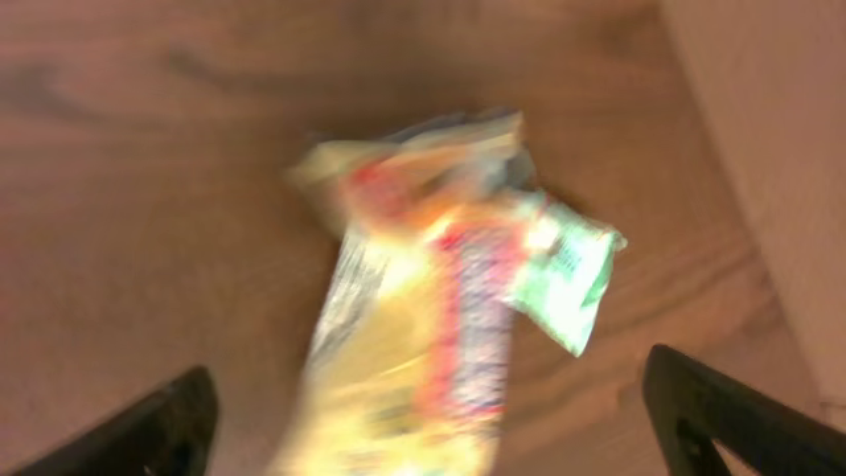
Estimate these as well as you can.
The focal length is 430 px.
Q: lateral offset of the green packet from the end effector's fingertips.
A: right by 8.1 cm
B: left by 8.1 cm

A

